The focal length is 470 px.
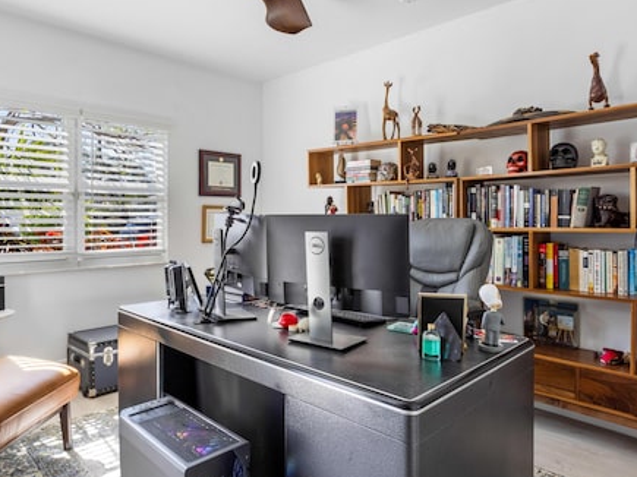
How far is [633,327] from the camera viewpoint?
2.44m

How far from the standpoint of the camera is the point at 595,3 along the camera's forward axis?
109 inches

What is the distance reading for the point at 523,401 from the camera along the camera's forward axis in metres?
1.69

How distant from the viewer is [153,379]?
2098 mm

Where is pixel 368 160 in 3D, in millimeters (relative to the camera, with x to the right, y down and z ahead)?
(390, -630, 3741)

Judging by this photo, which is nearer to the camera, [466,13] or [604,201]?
[604,201]

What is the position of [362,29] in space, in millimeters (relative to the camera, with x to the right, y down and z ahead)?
(321, -1558, 3456)

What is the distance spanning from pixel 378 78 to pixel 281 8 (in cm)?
169

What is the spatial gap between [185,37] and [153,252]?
177 centimetres

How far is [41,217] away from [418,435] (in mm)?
3116

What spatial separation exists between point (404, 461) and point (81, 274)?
3057mm

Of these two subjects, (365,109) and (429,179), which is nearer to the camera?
(429,179)

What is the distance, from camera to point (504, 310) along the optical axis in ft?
10.4

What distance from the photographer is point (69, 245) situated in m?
3.39

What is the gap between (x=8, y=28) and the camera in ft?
9.91

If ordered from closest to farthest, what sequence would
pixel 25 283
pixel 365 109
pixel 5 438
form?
pixel 5 438
pixel 25 283
pixel 365 109

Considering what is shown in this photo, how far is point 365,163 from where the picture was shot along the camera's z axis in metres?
3.63

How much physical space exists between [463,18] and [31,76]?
3.08 metres

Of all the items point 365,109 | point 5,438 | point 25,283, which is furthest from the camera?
point 365,109

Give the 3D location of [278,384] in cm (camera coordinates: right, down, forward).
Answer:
(-13, 46, 148)

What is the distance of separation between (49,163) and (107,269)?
0.92 m

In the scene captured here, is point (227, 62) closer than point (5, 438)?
No

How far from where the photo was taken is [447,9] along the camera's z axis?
3170 millimetres
